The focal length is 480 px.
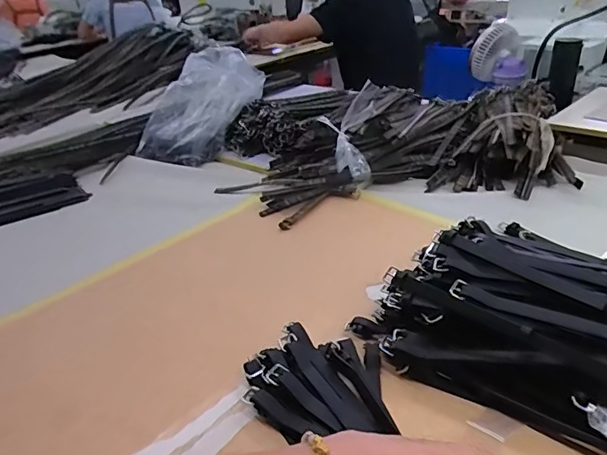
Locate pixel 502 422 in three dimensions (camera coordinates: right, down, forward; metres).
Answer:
(0.197, 0.193, 0.472)

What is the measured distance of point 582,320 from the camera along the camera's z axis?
46.9 centimetres

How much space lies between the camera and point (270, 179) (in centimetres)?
104.7

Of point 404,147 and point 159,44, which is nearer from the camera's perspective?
point 404,147

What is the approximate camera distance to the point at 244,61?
134.0 centimetres

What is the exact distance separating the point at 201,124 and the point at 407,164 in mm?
586

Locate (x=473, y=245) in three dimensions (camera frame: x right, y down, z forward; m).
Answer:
(0.208, 0.022, 0.581)

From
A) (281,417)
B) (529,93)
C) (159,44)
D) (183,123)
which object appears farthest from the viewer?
(159,44)

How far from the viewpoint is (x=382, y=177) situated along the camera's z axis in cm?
101.8

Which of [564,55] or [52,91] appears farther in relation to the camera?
[52,91]

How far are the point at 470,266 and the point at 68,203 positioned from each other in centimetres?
83.6

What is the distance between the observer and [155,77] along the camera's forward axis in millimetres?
2341

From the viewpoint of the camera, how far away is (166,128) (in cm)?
141.4

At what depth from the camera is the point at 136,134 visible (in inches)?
55.14

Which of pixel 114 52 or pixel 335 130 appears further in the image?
pixel 114 52

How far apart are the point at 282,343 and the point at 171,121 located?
1.028m

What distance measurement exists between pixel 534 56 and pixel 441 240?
1.257 metres

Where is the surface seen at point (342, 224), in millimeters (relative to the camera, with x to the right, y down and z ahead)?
(73, -6, 889)

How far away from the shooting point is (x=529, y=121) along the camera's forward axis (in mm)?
1032

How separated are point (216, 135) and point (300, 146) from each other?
25.6 centimetres

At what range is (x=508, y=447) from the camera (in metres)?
0.426

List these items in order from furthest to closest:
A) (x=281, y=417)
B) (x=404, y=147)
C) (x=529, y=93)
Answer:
(x=529, y=93) > (x=404, y=147) > (x=281, y=417)

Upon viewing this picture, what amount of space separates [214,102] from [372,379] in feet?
3.264
